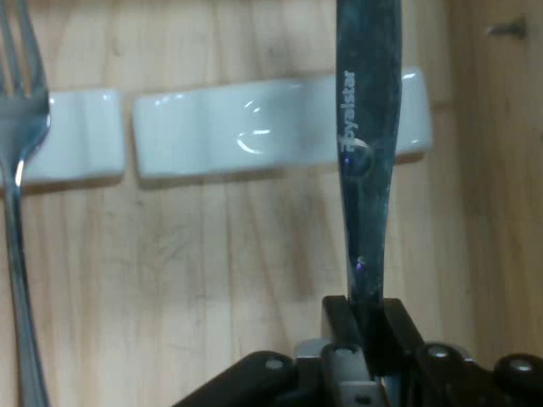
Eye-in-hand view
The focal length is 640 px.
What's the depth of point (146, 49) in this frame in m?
0.25 m
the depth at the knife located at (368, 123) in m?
0.16 m
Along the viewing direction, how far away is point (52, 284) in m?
0.24 m
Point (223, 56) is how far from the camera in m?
0.25 m
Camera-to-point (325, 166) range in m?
0.25 m
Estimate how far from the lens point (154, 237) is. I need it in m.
0.24 m
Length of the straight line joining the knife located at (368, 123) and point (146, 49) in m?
0.12 m
